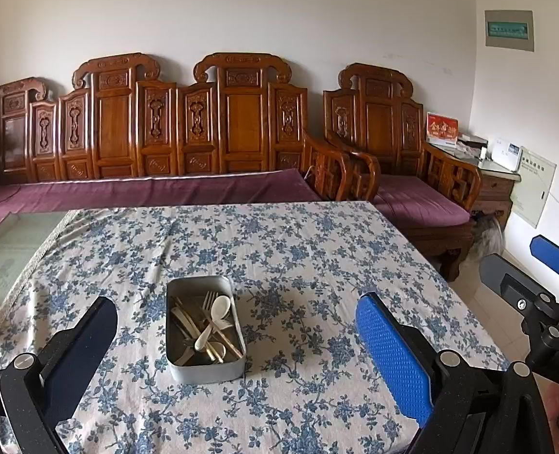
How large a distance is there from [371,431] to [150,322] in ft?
1.418

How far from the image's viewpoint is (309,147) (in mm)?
1540

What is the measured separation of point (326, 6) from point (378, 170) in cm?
105.0

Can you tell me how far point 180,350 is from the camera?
0.456 metres

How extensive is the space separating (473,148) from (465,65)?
0.638 m

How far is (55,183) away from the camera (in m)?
1.295

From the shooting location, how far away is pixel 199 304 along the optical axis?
55.9 cm

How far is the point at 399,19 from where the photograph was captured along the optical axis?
1.435 m

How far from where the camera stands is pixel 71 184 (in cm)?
129.0

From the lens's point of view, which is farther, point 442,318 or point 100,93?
point 100,93

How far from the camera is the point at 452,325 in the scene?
555 millimetres

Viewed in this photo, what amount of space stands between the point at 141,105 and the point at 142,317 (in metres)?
1.257

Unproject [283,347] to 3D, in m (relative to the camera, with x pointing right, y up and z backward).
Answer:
(0.012, -0.213, -0.498)

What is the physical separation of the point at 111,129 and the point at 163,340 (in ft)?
4.365

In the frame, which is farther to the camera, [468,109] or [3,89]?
[468,109]

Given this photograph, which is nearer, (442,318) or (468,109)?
(442,318)

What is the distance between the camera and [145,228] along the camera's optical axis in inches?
31.25

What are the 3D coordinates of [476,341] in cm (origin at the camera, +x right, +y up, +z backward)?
(43.6, -24.7, -50.7)

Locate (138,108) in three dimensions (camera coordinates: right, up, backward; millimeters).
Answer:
(-729, 629, -1348)

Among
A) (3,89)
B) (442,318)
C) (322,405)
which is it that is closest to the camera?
(322,405)

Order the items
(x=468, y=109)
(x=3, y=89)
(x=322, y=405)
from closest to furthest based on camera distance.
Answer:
1. (x=322, y=405)
2. (x=3, y=89)
3. (x=468, y=109)

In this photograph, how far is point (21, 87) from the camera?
43.46 inches

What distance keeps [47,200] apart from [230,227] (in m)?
1.012
